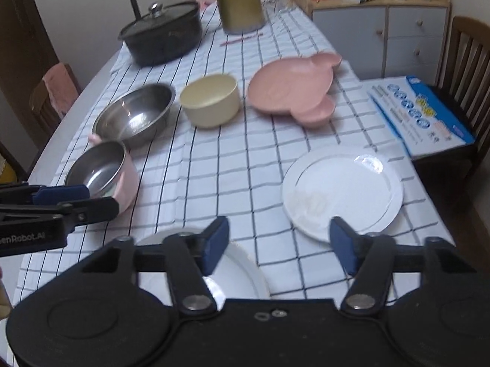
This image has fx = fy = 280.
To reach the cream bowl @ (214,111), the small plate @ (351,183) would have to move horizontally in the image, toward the left.
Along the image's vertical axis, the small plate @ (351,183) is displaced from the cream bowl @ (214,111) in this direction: down.
